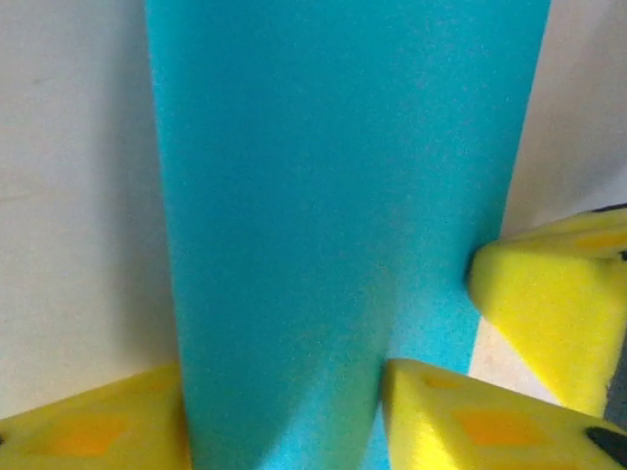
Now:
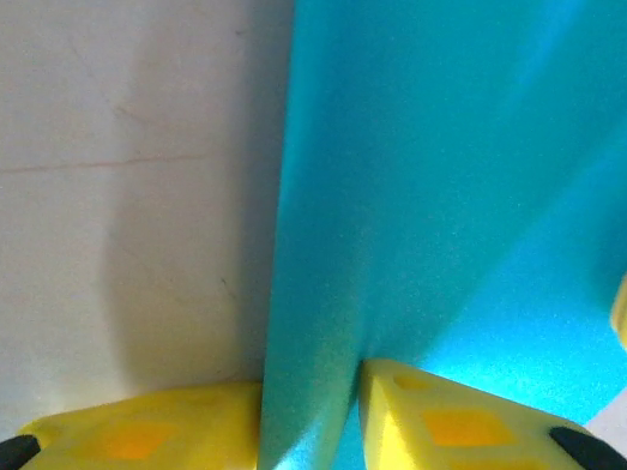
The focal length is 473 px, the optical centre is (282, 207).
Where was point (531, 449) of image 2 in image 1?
on the gripper
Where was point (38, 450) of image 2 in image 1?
on the gripper
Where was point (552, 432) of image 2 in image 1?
on the gripper
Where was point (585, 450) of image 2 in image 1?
on the gripper
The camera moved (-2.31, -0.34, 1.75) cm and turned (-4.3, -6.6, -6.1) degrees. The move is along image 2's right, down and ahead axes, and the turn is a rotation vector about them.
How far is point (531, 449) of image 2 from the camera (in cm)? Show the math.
In image 1: it moves with the camera, so can't triangulate
Estimated depth ≈ 5.9 cm
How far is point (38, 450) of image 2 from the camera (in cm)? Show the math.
In image 1: it moves with the camera, so can't triangulate
Estimated depth ≈ 6.1 cm
